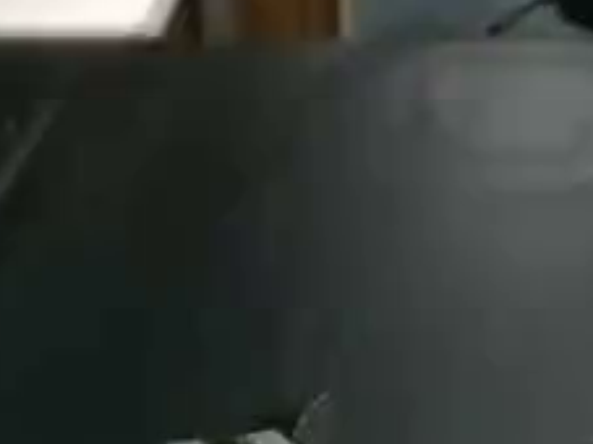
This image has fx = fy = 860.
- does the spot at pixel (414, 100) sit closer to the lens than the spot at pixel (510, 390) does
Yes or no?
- No.
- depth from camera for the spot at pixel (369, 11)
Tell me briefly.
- Maybe 271.5 cm.
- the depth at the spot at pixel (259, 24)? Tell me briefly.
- Looks like 118.2 cm.
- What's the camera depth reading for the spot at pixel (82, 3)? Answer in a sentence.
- It's roughly 68.4 cm from the lens.
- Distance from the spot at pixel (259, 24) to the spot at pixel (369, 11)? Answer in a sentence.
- It comes to 160.9 cm.
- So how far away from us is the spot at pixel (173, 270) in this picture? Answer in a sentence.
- I'd say 40.6 cm.
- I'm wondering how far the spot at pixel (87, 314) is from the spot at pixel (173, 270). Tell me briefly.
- Somewhere around 4.2 cm.
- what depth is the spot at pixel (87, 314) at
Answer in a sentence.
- Its depth is about 38.8 cm.
